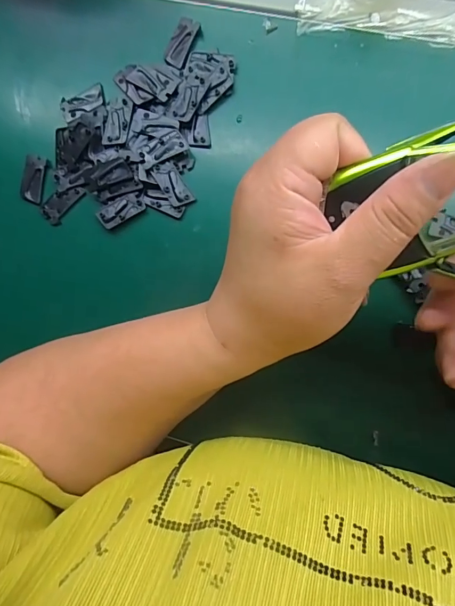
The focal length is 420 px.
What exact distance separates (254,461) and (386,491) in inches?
2.53

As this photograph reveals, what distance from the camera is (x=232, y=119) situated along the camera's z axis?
0.29 meters

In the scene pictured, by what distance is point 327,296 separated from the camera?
0.17m

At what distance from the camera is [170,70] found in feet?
0.96

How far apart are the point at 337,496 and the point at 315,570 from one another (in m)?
0.03

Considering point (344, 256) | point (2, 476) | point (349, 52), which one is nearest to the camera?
point (344, 256)

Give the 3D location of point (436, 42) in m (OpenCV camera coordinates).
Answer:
(0.135, -0.168, 0.271)

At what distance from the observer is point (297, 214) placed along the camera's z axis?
0.553 ft

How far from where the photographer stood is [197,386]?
206mm

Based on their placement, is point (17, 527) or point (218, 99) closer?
point (17, 527)

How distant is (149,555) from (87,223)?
0.23 metres

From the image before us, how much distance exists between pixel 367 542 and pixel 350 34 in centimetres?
30.0

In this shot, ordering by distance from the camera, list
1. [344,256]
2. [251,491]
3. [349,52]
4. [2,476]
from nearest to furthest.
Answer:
1. [344,256]
2. [251,491]
3. [2,476]
4. [349,52]

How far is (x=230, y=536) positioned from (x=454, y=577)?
91 mm

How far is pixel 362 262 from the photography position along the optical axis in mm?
164

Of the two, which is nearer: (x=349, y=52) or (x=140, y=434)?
(x=140, y=434)

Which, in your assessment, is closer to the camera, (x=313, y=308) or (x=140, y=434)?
(x=313, y=308)

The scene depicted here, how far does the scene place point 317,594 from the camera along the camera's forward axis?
0.16 metres

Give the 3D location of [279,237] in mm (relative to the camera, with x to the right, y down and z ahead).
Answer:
(21, -26, 170)

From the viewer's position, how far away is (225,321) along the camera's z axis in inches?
7.85

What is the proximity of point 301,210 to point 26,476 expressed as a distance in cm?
19.1

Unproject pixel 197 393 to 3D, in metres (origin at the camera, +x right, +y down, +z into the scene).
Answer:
(-0.015, 0.045, 0.209)

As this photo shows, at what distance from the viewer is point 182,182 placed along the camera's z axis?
0.29 metres
